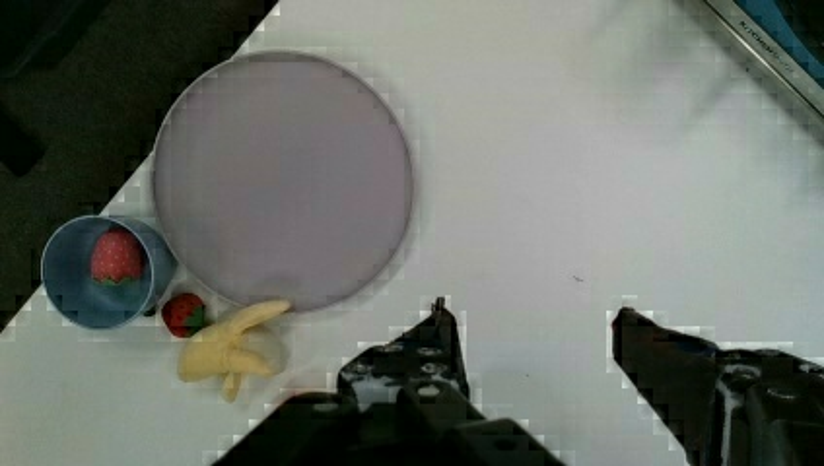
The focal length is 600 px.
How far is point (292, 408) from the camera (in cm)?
10.4
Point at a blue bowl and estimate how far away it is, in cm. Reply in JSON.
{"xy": [70, 276], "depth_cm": 51.8}
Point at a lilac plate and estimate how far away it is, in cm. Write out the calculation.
Pixel: (282, 179)
Edges: (152, 180), (414, 180)
Apparent span = 414 - 152 = 262 px
True span: about 23.0 cm
Distance from the camera = focal length * true span / apparent span = 600 * 23.0 / 262 = 52.7 cm
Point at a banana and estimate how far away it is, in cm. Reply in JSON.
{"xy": [234, 344], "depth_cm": 51.2}
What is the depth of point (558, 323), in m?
0.553
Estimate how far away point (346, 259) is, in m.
0.541
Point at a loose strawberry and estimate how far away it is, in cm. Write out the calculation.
Pixel: (183, 313)
Edges: (168, 325), (203, 302)
Apparent span = sqrt((203 - 168)^2 + (325 - 302)^2) = 42 px
True span: about 3.5 cm
Distance from the camera = focal length * true span / apparent span = 600 * 3.5 / 42 = 50.0 cm
